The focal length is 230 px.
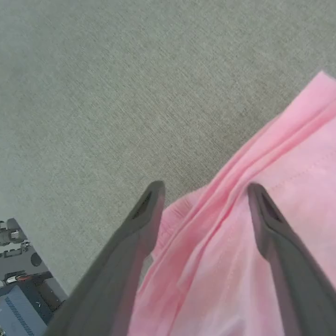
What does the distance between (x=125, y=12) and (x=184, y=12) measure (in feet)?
0.166

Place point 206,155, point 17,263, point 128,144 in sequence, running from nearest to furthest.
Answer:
point 206,155 → point 128,144 → point 17,263

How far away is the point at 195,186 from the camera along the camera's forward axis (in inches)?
6.19

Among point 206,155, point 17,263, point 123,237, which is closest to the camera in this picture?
point 123,237

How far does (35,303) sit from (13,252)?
0.102 meters

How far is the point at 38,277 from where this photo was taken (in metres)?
0.471

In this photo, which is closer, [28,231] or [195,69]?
[195,69]

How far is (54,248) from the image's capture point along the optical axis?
20.2cm

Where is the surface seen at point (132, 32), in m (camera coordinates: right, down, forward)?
(-0.028, -0.108, 0.187)

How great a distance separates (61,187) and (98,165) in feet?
0.130

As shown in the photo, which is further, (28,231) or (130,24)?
(28,231)

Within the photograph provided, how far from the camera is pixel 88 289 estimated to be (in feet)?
0.210

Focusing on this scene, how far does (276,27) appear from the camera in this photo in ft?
0.494

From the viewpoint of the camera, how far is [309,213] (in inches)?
4.85

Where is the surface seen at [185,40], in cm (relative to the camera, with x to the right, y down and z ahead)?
(1.3, -9.5, 17.1)

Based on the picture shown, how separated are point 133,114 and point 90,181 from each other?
0.063 meters

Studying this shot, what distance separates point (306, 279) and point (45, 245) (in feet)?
0.668

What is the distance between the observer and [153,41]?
7.05 inches

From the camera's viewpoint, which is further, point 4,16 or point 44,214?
point 4,16

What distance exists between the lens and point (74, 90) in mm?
201

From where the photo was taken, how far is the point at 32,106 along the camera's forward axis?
0.718 feet

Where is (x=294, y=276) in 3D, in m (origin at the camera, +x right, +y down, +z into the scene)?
(0.038, 0.033, 0.065)
